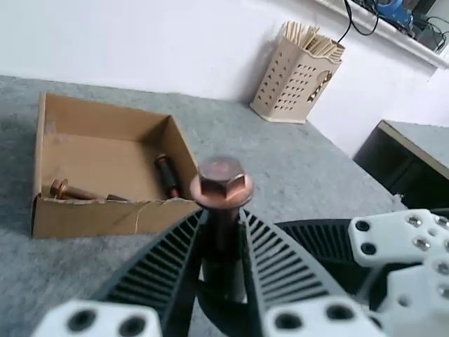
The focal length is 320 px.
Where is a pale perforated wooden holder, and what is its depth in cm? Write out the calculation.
Location: (298, 74)
Opposite edges: (277, 122), (309, 53)
Span in pixels = sqrt((309 - 277)^2 + (122 - 53)^2) = 76 px
Physical span ≈ 15.4 cm
Distance = focal length * physical span / span in pixels = 320 * 15.4 / 76 = 64.8 cm
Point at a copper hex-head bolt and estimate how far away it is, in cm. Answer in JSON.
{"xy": [224, 184], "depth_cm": 10.2}
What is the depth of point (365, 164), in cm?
133.6
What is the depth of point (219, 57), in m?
0.621
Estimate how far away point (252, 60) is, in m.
0.680
